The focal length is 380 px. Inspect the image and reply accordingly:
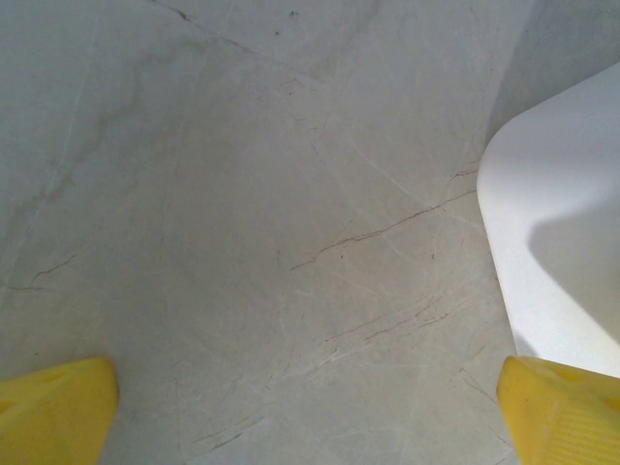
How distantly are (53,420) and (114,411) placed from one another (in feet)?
0.076

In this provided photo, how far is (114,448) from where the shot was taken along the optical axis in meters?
0.098

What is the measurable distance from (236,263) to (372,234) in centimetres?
3.8

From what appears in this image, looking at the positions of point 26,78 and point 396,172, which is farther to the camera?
point 396,172

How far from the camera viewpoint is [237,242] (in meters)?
0.096

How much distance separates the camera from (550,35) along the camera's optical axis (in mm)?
108

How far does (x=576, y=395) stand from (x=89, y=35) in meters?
0.117

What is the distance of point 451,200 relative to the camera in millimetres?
112

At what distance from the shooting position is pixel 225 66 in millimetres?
86

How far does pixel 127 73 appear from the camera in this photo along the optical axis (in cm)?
8.0

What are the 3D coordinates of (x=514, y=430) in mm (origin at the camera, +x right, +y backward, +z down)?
(49, -88, 46)

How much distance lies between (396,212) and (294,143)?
0.036 m

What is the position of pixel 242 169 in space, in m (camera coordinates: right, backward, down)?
(-0.015, -0.092, -0.016)

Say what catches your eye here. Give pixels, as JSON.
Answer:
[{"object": "box", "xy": [562, 224]}]

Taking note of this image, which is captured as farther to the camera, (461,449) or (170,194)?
(461,449)

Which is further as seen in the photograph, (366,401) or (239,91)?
(366,401)

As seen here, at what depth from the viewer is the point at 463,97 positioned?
0.343 feet

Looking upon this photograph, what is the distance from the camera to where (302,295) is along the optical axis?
0.105m
